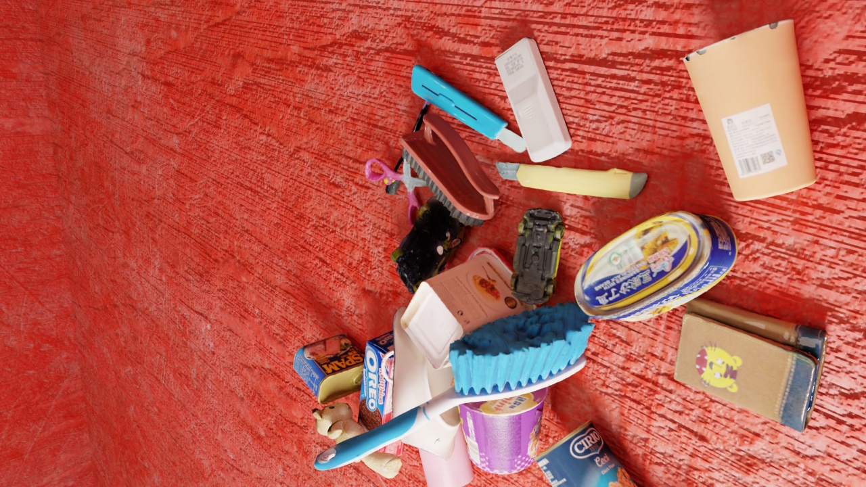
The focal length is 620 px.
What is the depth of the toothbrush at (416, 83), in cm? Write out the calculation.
Edge pixels: (422, 66), (394, 194)
Physical span across the view ≈ 17.1 cm
Apparent span = sqrt((422 - 394)^2 + (194 - 66)^2) = 131 px
Depth = focal length * physical span / apparent span = 620 * 17.1 / 131 = 80.9 cm
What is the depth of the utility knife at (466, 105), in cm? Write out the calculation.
Edge pixels: (411, 75), (526, 148)
Physical span across the view ≈ 15.8 cm
Apparent span = sqrt((526 - 411)^2 + (148 - 75)^2) = 136 px
Depth = focal length * physical span / apparent span = 620 * 15.8 / 136 = 72.0 cm
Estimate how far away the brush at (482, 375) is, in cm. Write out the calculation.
Edge pixels: (313, 463), (585, 357)
Physical span across the view ≈ 30.1 cm
Apparent span = sqrt((585 - 313)^2 + (463 - 357)^2) = 292 px
Depth = focal length * physical span / apparent span = 620 * 30.1 / 292 = 63.9 cm
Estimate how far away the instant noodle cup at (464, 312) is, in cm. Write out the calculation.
Edge pixels: (410, 338), (510, 271)
Physical span across the view ≈ 13.9 cm
Apparent span = sqrt((510 - 410)^2 + (338 - 271)^2) = 120 px
Depth = focal length * physical span / apparent span = 620 * 13.9 / 120 = 71.8 cm
